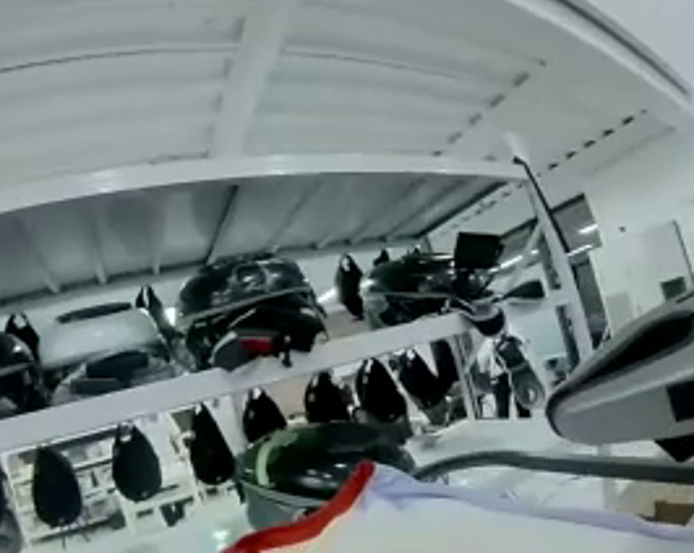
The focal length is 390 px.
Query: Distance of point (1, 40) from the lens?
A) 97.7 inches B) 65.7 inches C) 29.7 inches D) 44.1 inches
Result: D
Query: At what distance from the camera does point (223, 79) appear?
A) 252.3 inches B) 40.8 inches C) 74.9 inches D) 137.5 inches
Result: C
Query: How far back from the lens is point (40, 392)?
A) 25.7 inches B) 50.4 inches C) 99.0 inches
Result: A
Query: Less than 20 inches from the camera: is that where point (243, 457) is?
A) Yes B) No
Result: B
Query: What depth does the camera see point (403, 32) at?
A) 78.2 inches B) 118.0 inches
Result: A
